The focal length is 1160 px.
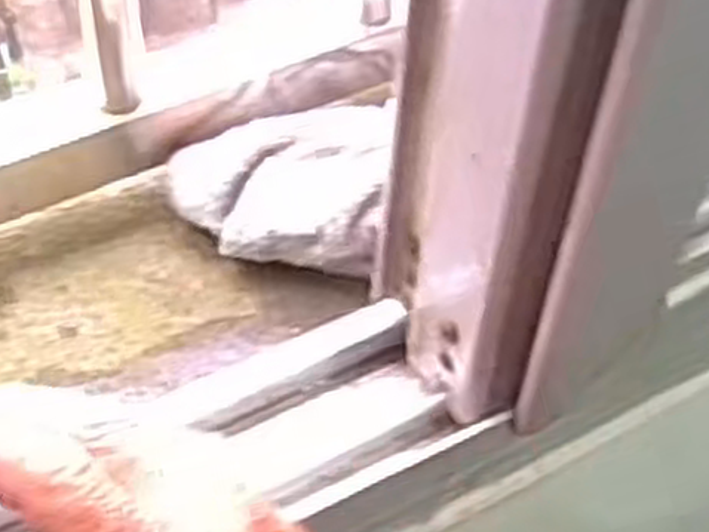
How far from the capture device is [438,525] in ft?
1.256

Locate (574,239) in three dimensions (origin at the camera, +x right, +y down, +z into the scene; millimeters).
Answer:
(56, -7, 300)

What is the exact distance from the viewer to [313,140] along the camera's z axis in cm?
43.5

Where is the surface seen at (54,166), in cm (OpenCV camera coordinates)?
(-12.8, -4.2, 49.1)

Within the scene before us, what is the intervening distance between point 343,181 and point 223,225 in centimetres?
5.0

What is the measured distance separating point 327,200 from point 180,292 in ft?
0.221

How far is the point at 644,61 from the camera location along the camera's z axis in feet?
0.838

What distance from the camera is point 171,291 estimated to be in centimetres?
44.0

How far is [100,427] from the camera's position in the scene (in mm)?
278

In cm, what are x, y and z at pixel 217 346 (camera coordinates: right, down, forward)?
(-5.0, 2.9, 42.0)

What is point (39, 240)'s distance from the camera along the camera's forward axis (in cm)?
45.9

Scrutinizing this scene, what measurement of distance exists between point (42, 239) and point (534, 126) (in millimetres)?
249

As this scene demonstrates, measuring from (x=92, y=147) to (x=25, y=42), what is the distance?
0.168ft

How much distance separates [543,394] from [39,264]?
210mm

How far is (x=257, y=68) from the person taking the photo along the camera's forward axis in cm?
50.6

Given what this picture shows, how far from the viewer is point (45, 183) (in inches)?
19.18

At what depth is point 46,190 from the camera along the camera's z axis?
1.595 feet
